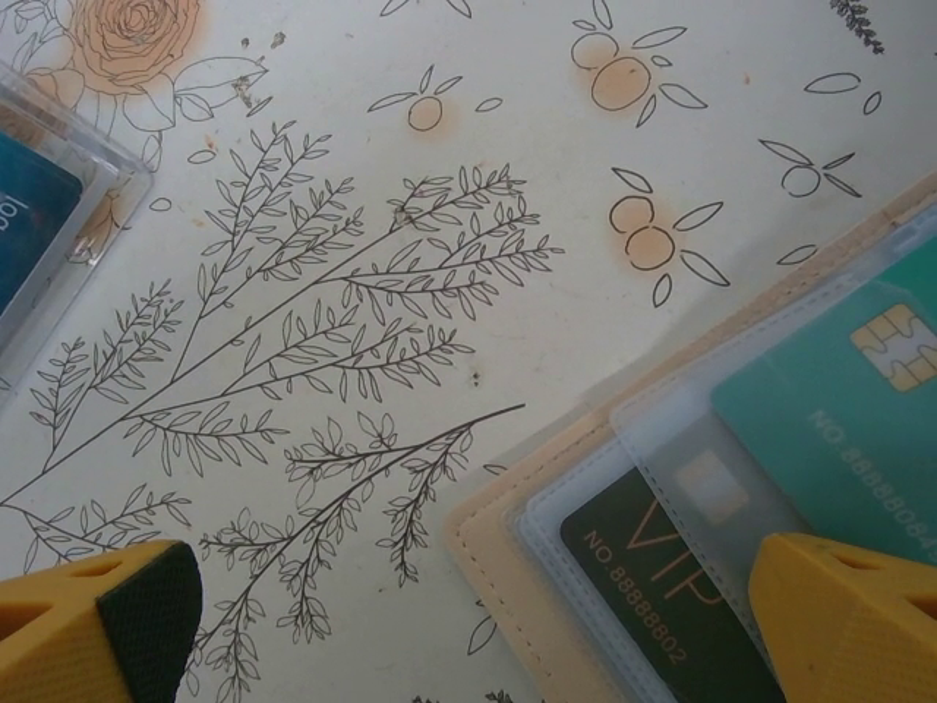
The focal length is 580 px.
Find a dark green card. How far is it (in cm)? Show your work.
Location: (659, 586)
Opposite edges: (631, 636), (712, 583)
Apparent span = sqrt((712 - 631)^2 + (636 - 583)^2) = 97 px
Real span: about 1.7 cm
Depth = focal length * real span / apparent span = 580 * 1.7 / 97 = 10.2 cm
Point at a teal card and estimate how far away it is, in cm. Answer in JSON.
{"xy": [835, 425], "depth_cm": 9.3}
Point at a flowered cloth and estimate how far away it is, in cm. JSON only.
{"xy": [366, 295], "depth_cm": 12.8}
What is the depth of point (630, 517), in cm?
10.5
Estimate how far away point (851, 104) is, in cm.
11.2
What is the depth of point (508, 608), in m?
0.112
